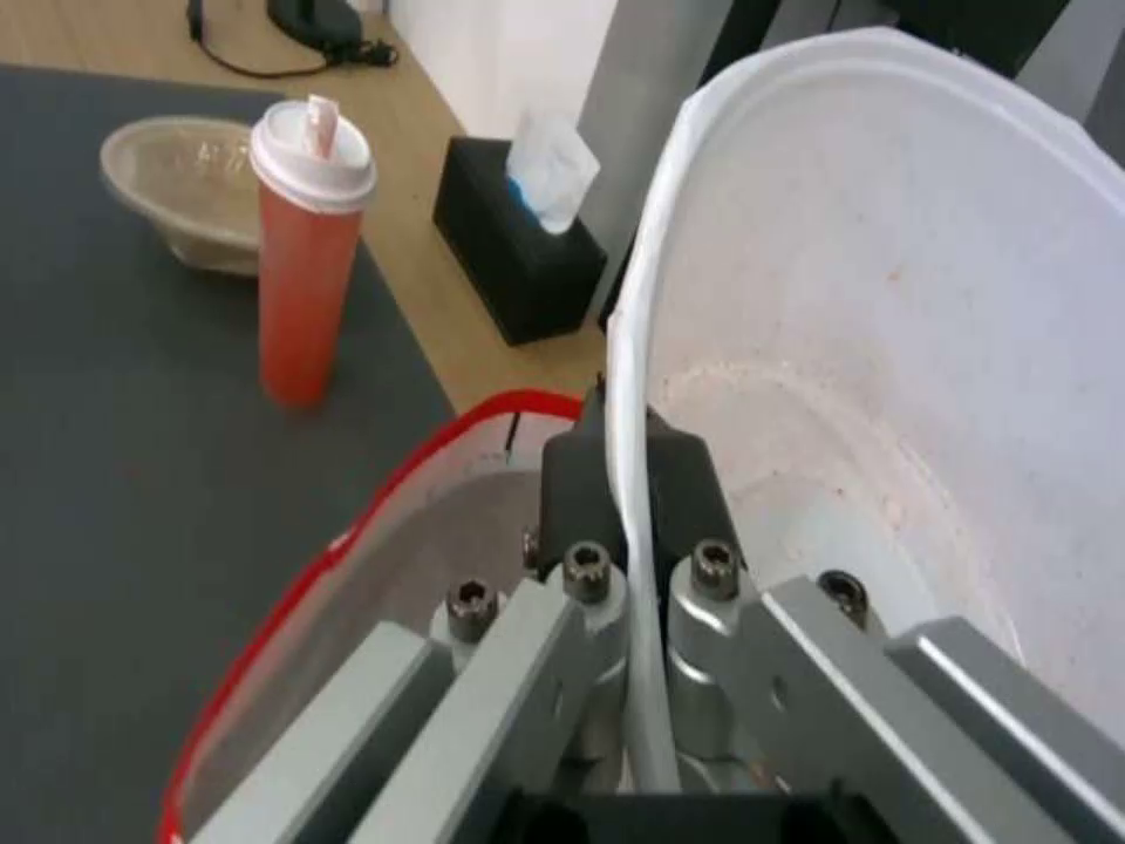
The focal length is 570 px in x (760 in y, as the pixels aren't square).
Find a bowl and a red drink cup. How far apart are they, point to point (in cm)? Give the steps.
Bowl: at (182, 171), depth ≈ 55.9 cm
Red drink cup: at (314, 197), depth ≈ 40.1 cm
Difference in the image plane ≈ 21.4 cm
Depth difference = 55.9 − 40.1 = 15.8 cm
Total distance = √(difference in the image plane² + depth difference²) = √(21.4² + 15.8²) = 26.6 cm
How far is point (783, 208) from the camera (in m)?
0.18
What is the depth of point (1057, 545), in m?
0.18
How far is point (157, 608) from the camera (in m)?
0.39
